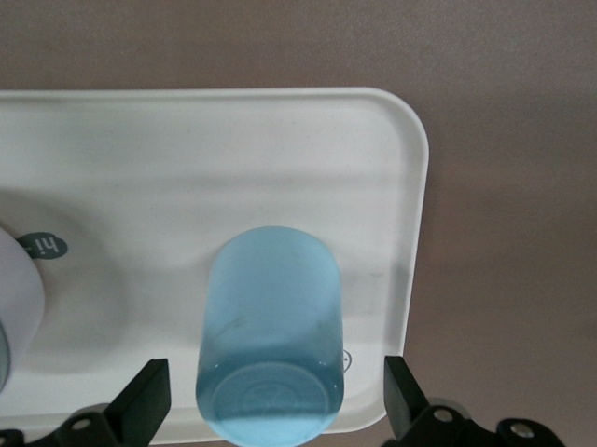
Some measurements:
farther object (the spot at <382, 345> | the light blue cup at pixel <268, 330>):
spot at <382, 345>
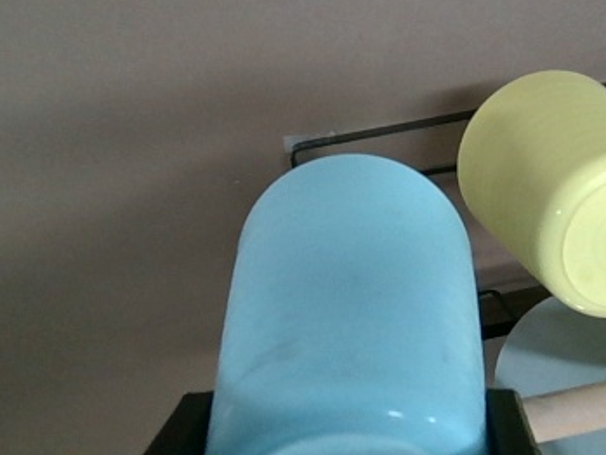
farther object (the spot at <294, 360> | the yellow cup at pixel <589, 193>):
yellow cup at pixel <589, 193>
